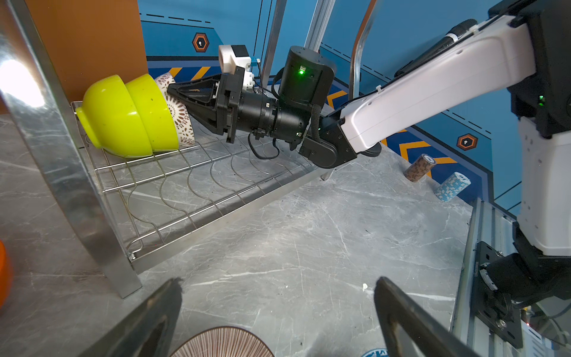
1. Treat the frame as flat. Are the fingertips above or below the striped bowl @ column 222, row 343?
The fingertips appear above the striped bowl @ column 222, row 343 in the frame.
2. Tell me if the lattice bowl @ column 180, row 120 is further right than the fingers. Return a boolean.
False
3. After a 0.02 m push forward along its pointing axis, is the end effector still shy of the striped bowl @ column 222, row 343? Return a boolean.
True
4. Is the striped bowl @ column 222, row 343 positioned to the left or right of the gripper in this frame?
Going by the photo, left.
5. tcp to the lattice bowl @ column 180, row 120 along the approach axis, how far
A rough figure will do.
0.24 m ahead.
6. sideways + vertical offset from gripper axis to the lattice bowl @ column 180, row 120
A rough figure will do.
Shift 0.15 m left and 0.02 m up.
